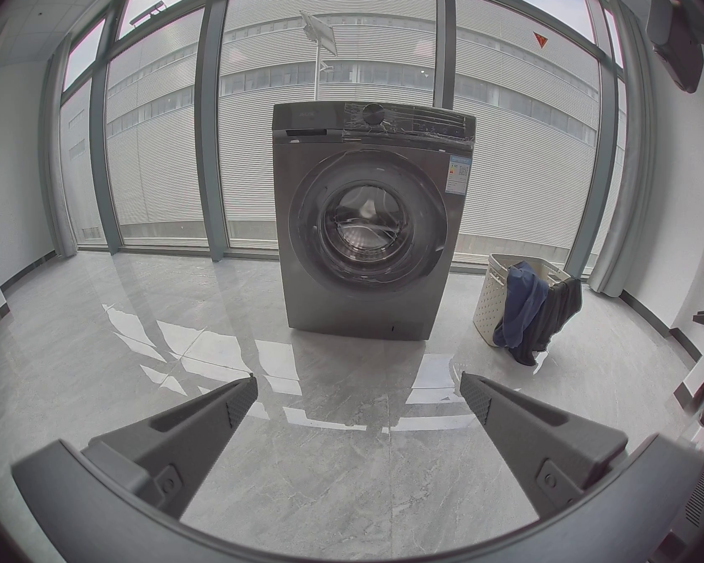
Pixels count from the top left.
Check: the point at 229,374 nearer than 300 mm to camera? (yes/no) no
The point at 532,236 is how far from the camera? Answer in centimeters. roughly 138.7 cm
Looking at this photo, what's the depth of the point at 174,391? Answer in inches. roughly 22.8 in
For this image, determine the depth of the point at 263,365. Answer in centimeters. roughly 73.8 cm
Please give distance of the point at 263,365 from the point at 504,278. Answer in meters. roughly 0.966 m
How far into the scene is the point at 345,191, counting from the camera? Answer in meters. roughly 0.617 m
